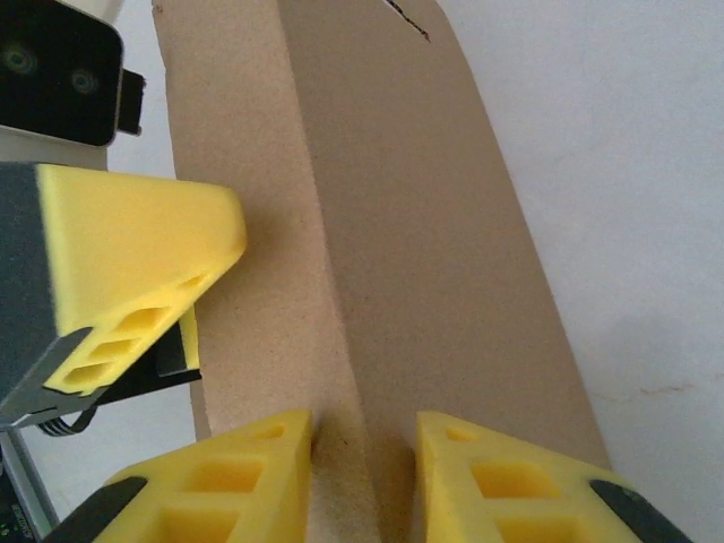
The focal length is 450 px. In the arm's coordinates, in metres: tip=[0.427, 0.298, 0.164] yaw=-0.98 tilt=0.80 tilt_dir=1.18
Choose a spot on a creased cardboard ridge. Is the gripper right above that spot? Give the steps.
Creased cardboard ridge: pixel (420, 226)
Going straight down, the gripper lands at: (366, 430)
Offset right in the picture: about -0.001 m
Offset up in the picture: about 0.054 m
Picture right, in the arm's axes = (cos(yaw), sin(yaw)) = (cos(-0.98), sin(-0.98)) = (0.557, -0.830)
Picture up, in the arm's axes = (-sin(yaw), cos(yaw)) = (0.830, 0.557)
Move = offset right * picture right + offset up * picture up = -0.001 * (0.557, -0.830) + 0.054 * (0.830, 0.557) = (0.044, 0.031) m
Target = tip + move = (0.427, 0.298) + (0.044, 0.031) = (0.471, 0.329) m
Length of the move = sqrt(0.044^2 + 0.031^2) = 0.054 m
Lined up (within 0.02 m)? 0.054 >= 0.02, so no
